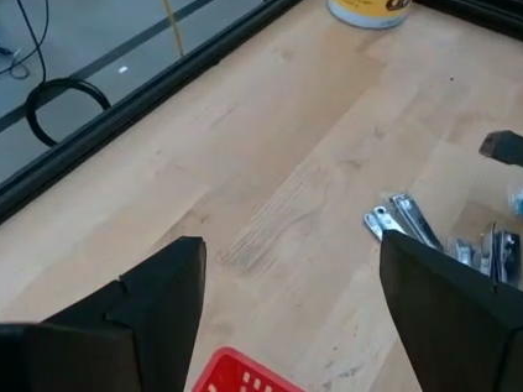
1. Could you tell me the side and height adjustment to line the gripper up with the basket at (x=233, y=374) (centimeters)?
Left by 2.2 cm / down by 12.5 cm.
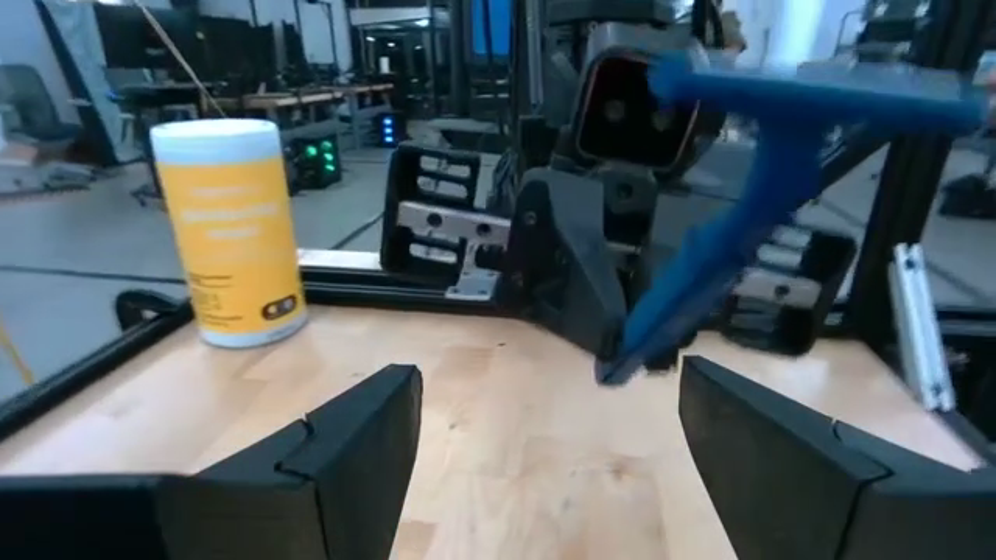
2. Could you tell me the side and height adjustment to line the gripper up with the white lid at (x=209, y=140) (centimeters)?
Left by 26.4 cm / up by 2.5 cm.
